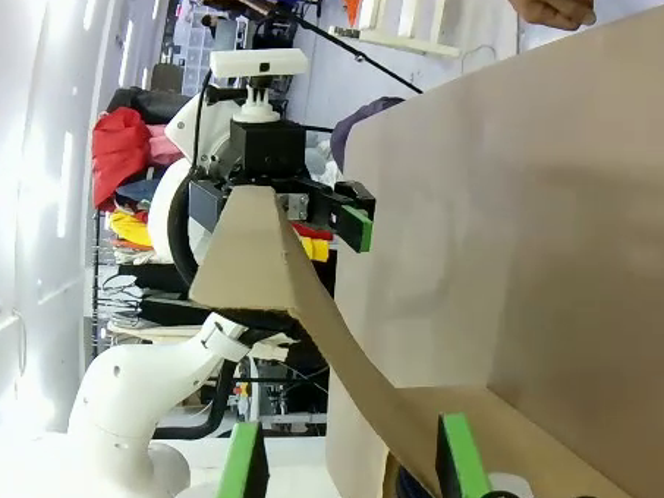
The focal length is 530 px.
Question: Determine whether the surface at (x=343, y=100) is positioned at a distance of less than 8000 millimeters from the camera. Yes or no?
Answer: Yes.

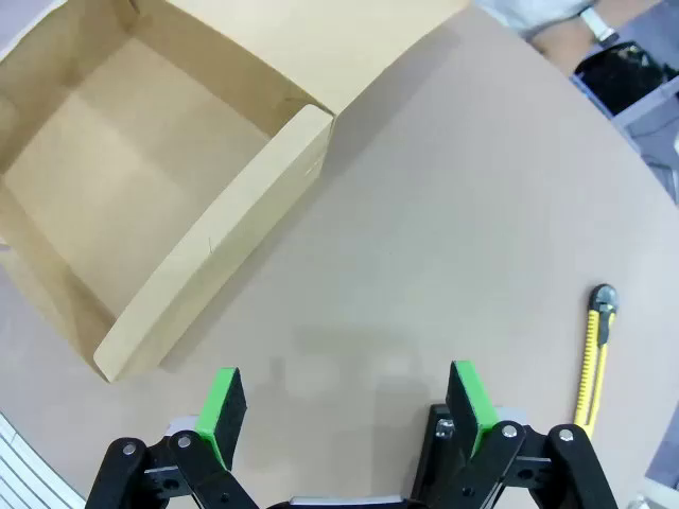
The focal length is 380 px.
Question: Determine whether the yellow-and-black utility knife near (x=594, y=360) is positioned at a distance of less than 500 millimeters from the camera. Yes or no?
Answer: Yes.

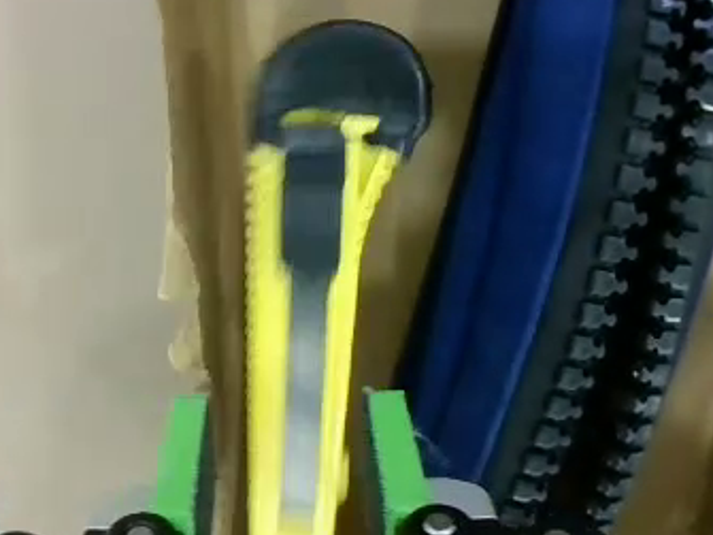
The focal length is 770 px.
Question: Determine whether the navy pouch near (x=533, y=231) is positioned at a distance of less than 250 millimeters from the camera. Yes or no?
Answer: Yes.

